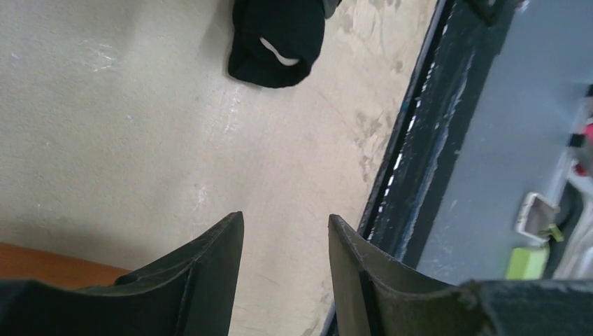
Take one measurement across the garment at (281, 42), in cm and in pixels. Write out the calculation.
Real size ≈ 6.0 cm
Edge pixels: (233, 40), (321, 45)
Apparent size = √((321 - 233)² + (45 - 40)²) = 88 px
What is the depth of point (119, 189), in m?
0.19
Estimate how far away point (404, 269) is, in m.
0.08
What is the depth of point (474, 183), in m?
0.44
